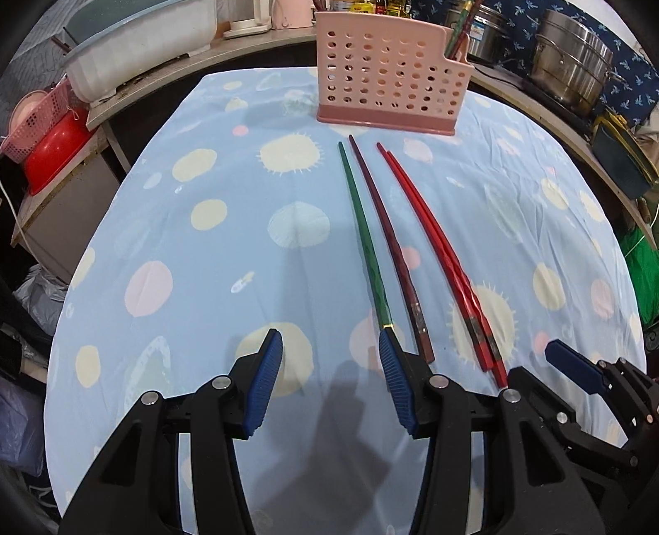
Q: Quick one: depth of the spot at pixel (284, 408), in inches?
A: ~5.0in
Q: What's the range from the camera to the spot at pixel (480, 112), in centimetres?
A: ~31.5cm
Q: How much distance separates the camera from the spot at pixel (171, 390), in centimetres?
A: ~12.3cm
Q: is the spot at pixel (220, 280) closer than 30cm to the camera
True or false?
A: True
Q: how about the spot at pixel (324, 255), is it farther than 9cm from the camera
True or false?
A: True
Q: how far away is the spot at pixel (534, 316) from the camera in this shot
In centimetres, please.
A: ~15.6cm
